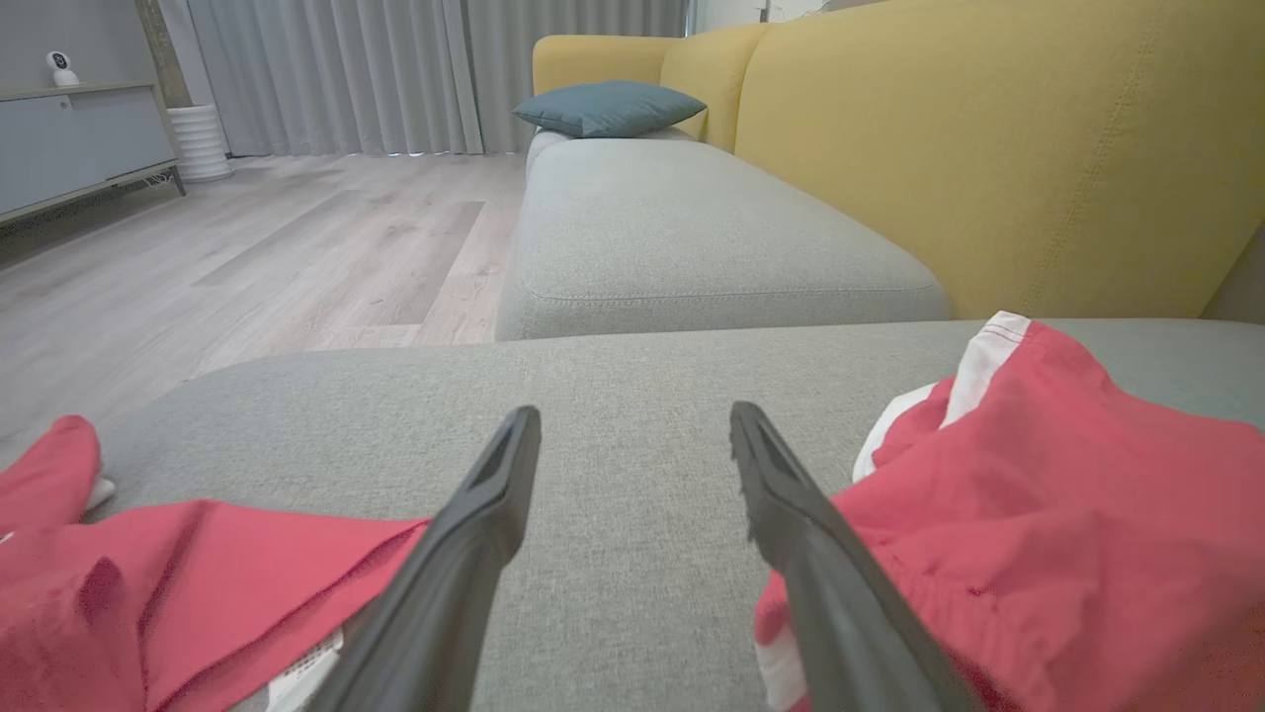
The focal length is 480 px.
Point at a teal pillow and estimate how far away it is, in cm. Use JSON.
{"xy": [613, 110], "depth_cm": 146.3}
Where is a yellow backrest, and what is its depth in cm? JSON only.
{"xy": [1030, 132], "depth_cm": 52.2}
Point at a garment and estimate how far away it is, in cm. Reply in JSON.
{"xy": [1003, 552], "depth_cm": 11.6}
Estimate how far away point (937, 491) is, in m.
0.147
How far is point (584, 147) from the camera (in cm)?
124.3
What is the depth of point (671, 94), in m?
1.593
